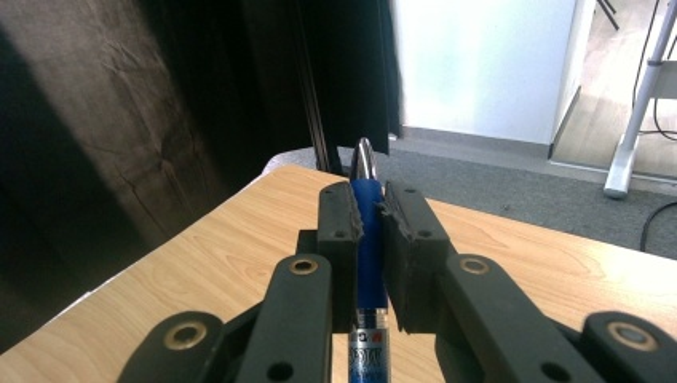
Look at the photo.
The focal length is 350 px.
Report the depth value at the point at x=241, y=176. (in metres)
The point at x=241, y=176 sits 1.39 m from the camera.

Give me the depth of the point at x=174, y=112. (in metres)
The point at x=174, y=112 lies at roughly 1.12 m from the camera.

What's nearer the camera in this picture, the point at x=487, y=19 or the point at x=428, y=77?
Comparing how far the point at x=487, y=19 and the point at x=428, y=77 are from the camera, the nearer is the point at x=487, y=19.

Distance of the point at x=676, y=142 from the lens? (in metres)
Measured from the camera, the point at x=676, y=142 is 1.48 m away.

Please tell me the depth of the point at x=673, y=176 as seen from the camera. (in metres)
Looking through the camera, the point at x=673, y=176 is about 1.31 m away.

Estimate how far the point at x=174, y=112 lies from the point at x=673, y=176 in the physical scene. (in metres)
Going straight from the point at x=673, y=176 to the point at x=174, y=112 covers 1.82 m.

